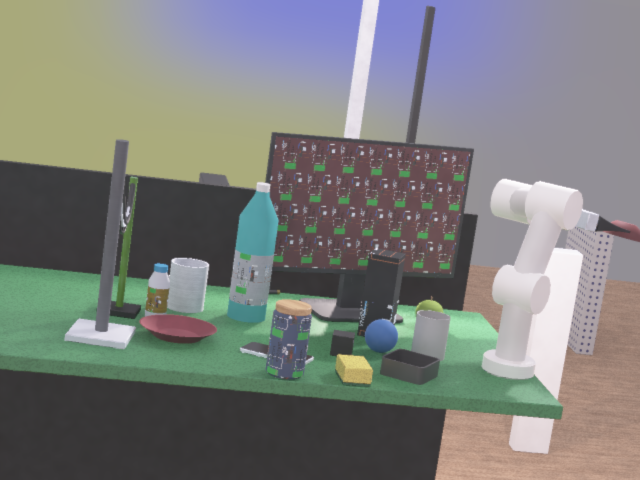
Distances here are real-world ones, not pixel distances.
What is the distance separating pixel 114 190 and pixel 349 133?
3.594 meters

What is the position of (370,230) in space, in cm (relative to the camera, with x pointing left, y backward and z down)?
(-12.0, -355.2, -2.3)

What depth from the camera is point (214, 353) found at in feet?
10.164

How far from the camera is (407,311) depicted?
367.9 cm

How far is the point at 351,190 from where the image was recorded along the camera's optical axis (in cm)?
350.7

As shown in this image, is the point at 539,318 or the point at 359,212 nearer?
the point at 359,212

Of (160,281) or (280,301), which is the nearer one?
(280,301)

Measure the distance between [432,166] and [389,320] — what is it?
428 mm

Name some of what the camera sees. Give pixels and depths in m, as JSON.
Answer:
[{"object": "bowl", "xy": [631, 228], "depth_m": 3.525}, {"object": "mug", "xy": [431, 333], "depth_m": 3.254}]

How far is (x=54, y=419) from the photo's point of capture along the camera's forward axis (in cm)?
389.9

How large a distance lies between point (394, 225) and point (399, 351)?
470 mm

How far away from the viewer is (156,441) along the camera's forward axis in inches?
155.49

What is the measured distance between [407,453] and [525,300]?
1.003 m

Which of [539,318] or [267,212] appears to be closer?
[267,212]

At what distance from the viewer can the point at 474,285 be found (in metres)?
7.665

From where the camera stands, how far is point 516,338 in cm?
321.7

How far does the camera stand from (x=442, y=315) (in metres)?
3.311

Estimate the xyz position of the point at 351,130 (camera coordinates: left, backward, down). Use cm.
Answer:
(-13.8, -655.6, -48.0)
